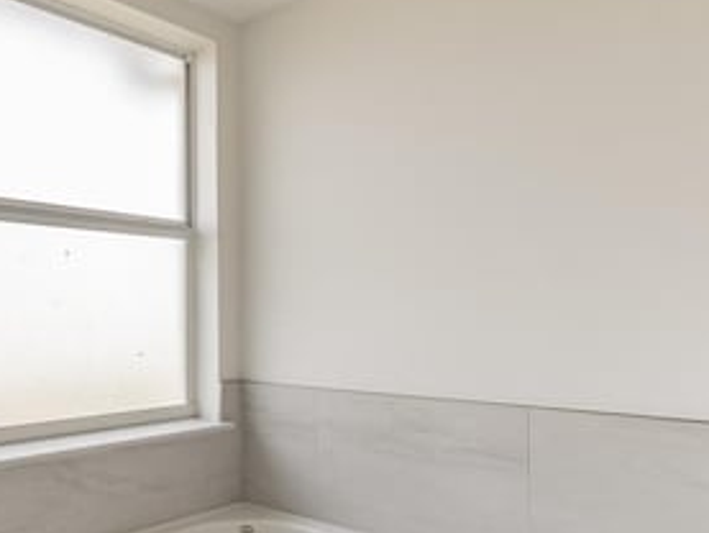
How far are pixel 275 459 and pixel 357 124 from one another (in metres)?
1.04

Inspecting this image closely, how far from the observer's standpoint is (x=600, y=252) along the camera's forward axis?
1663 mm

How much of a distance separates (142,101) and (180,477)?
47.3 inches

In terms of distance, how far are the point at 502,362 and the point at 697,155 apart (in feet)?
1.88

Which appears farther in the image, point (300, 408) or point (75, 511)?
point (300, 408)

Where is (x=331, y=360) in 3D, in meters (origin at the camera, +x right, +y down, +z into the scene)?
(-0.09, 0.28, 1.98)

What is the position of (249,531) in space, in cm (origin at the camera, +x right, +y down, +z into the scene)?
(-31, 77, 183)

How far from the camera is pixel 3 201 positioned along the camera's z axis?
1615 mm

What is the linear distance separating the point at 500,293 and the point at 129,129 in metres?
1.20

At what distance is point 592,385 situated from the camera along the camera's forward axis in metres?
1.64

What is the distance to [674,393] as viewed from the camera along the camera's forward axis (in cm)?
157

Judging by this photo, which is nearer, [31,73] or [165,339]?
[31,73]

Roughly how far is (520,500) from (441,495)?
192 mm

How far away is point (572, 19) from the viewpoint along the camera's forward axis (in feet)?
5.76

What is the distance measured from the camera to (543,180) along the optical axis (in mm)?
1740

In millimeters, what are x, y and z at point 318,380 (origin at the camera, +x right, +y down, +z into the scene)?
(-123, 348, 1996)

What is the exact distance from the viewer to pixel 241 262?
2208 millimetres

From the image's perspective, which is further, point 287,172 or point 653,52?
point 287,172

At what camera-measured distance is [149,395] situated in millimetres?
2010

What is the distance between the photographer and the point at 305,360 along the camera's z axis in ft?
6.67

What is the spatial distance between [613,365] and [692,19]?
0.72m
